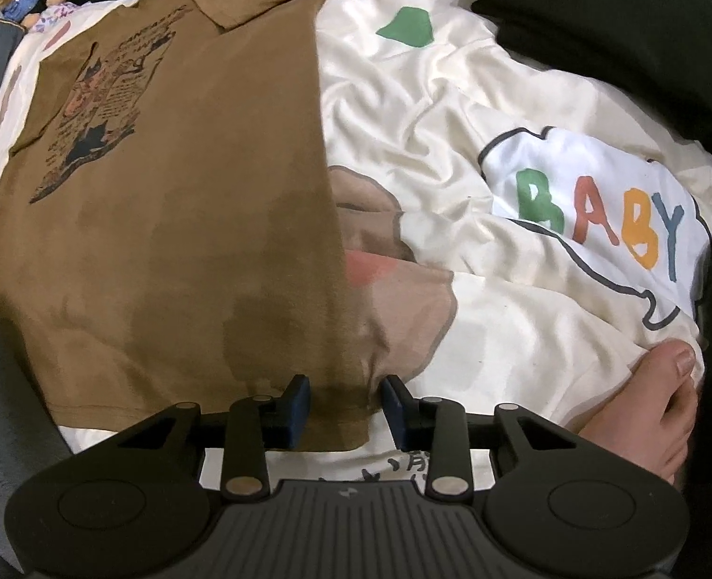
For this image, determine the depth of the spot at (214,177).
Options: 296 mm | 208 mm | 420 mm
208 mm
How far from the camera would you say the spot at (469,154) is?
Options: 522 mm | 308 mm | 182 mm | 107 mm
182 mm
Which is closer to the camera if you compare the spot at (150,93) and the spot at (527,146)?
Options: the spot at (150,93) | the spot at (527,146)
the spot at (527,146)
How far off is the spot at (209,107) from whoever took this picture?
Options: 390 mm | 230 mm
230 mm
